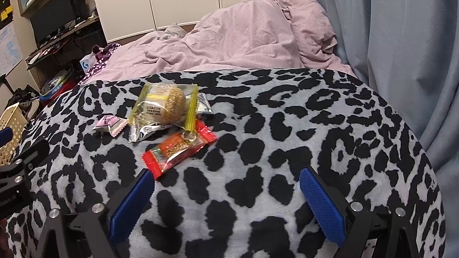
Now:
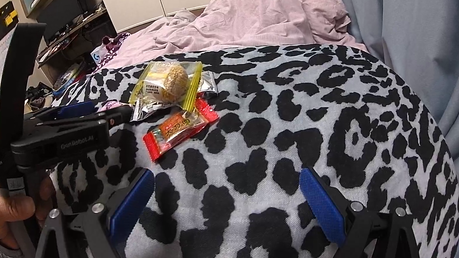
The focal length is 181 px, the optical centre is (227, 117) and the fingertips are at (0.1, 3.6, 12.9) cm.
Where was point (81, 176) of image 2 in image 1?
[79, 188]
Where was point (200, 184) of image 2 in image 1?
[202, 199]
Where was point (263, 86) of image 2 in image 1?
[257, 108]
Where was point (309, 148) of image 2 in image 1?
[300, 164]
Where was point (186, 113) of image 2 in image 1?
[184, 133]
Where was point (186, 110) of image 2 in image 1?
[186, 130]
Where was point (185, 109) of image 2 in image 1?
[185, 130]
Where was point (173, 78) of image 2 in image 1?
[174, 100]
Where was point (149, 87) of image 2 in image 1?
[151, 108]
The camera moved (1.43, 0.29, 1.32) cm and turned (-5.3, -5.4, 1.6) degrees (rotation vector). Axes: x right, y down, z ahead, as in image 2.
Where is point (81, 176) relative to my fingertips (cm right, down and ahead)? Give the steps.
Match in image 1: (79, 188)
Lens distortion: large, but it has little effect on this depth
Corrected for the turn = (79, 188) rotated by (5.3, 5.4, -1.6) degrees = (111, 169)
Parallax in x = 111 - 81 = 30 px
Pixels from centre = 111 - 227 = -116 px
Depth = (focal length × move right - pixels from centre × move ahead) / parallax = (181 × 1.43 - (-116) × 1.32) / 30 = (258.83 - (-153.12)) / 30 = 411.95 / 30 = 13.7 cm
Right of the camera ≈ -15.4 cm
Down from the camera ≈ 6.2 cm
Offset = (right, down, depth) - fingertips = (-15.4, 6.2, 13.7) - (0.1, 3.6, 12.9) = (-15.5, 2.6, 0.8) cm
Between the fingers? no
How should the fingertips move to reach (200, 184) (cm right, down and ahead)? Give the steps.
Match in image 1: (202, 199)
Lens distortion: small
Corrected for the turn = (202, 199) rotated by (5.3, 5.4, -1.6) degrees = (222, 179)
Parallax in x = 222 - 200 = 22 px
Pixels from centre = 222 - 227 = -5 px
Depth = (focal length × move right - pixels from centre × move ahead) / parallax = (181 × 1.43 - (-5) × 1.32) / 22 = (258.83 - (-6.6)) / 22 = 265.43 / 22 = 12.1 cm
Right of the camera ≈ -1.9 cm
Down from the camera ≈ 4.7 cm
Offset = (right, down, depth) - fingertips = (-1.9, 4.7, 12.1) - (0.1, 3.6, 12.9) = (-2.0, 1.1, -0.8) cm
Between the fingers? maybe
